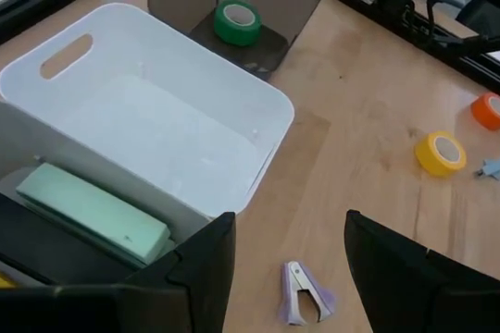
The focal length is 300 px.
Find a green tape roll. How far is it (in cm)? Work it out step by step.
Pixel: (238, 23)
Opposite edges: (215, 19), (260, 26)
Size in the image = √((260 − 215)² + (26 − 19)²) = 46 px
True size ≈ 5.8 cm
Depth = focal length × true size ÷ size in the image = 300 × 5.8 ÷ 46 = 37.8 cm
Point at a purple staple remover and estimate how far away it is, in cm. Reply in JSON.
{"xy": [298, 278], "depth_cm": 26.7}
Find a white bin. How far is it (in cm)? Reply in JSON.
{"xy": [175, 116], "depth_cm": 31.9}
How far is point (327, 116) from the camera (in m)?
0.391
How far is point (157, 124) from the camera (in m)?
0.310
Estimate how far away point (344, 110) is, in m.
0.407
